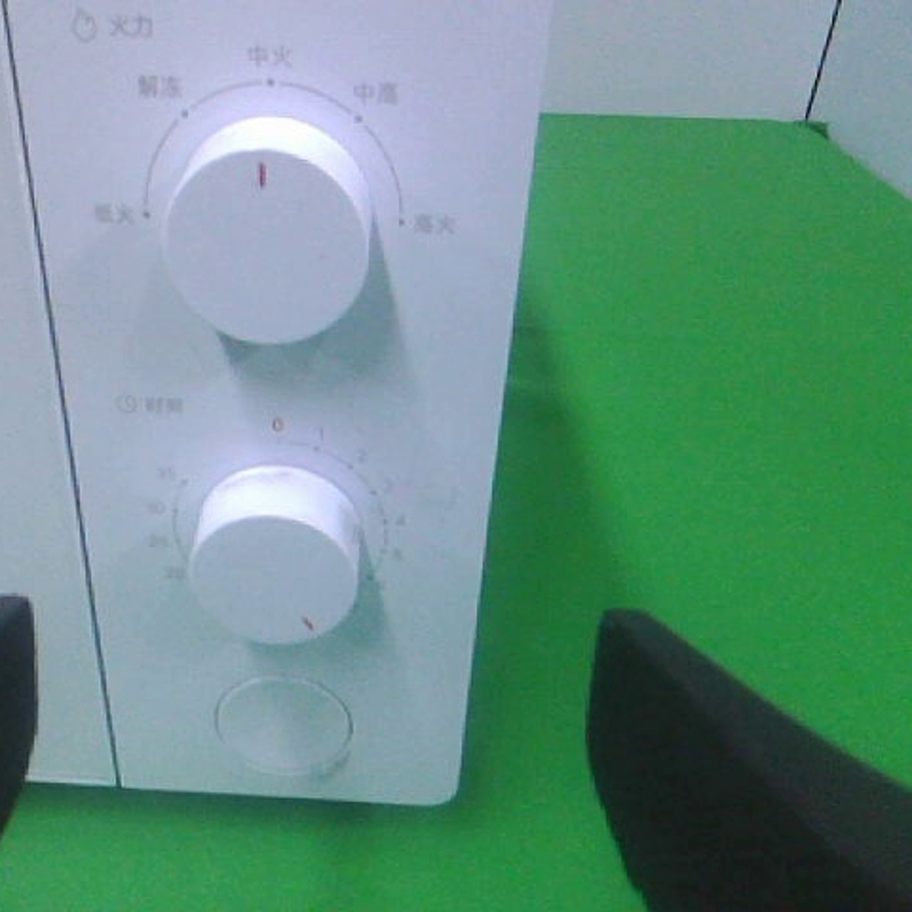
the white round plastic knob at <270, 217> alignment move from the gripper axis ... Left 0.008m, then up 0.047m
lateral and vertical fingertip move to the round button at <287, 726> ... Left 0.007m, then down 0.089m
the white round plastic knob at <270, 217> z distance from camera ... 0.160m
